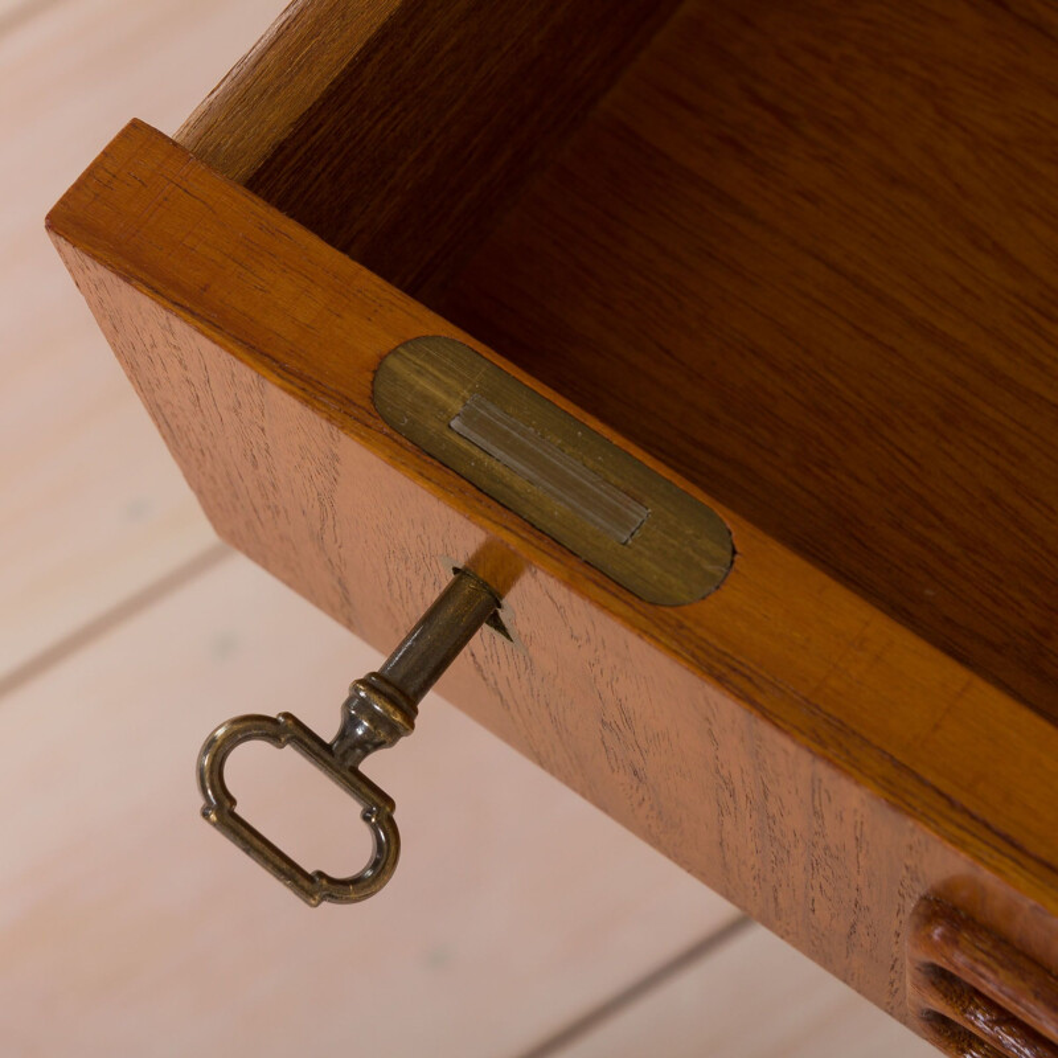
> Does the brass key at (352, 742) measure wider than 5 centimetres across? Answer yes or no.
No
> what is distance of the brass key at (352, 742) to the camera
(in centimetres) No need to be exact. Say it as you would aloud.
Thirty-three centimetres
